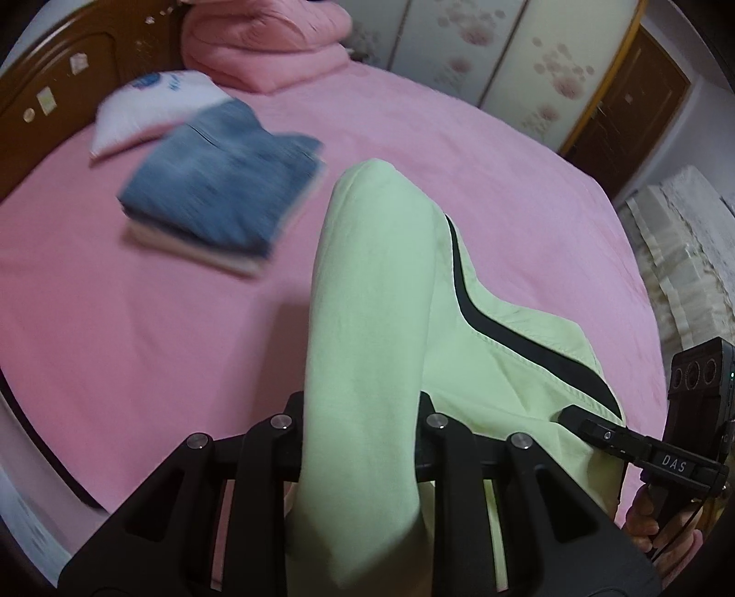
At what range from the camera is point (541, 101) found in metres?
1.584

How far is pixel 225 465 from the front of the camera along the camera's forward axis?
2.62 inches

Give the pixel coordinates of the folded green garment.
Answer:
[371, 284]

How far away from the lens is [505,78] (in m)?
1.554

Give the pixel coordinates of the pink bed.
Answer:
(138, 321)
